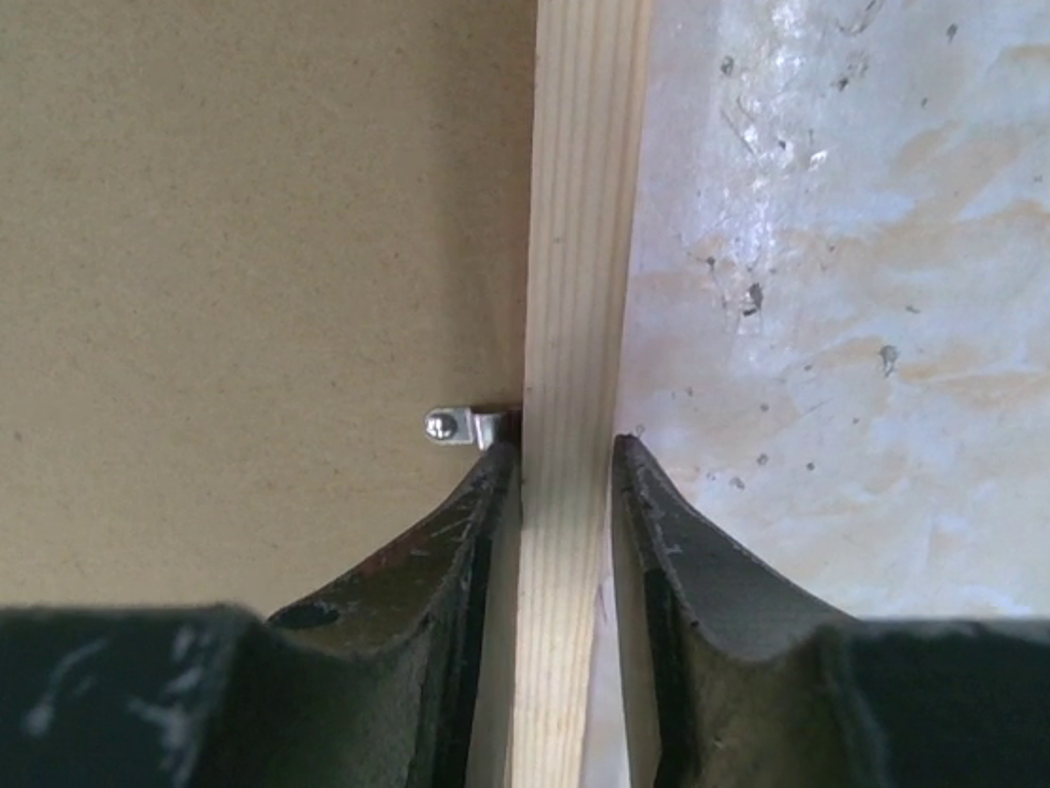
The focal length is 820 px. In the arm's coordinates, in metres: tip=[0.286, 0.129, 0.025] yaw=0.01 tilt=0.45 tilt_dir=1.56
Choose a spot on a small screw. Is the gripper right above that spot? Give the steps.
Small screw: at (437, 424)
Going straight down, the gripper lands at: (568, 452)
Gap right in the picture ≈ -0.026 m
Gap up in the picture ≈ -0.001 m
Picture right, in the arm's axes = (cos(yaw), sin(yaw)) = (cos(0.01), sin(0.01)) = (1.000, 0.010)
Picture up, in the arm's axes = (-sin(yaw), cos(yaw)) = (-0.010, 1.000)
Move = gap right × picture right + gap up × picture up = -0.026 × (1.000, 0.010) + (-0.001) × (-0.010, 1.000) = (-0.026, -0.001) m
Goal = tip + move = (0.286, 0.129) + (-0.026, -0.001) = (0.260, 0.128) m
Distance to move = √((-0.026)² + (-0.001)²) = 0.026 m
Lined up (within 0.02 m)? 0.026 ≥ 0.02, so no
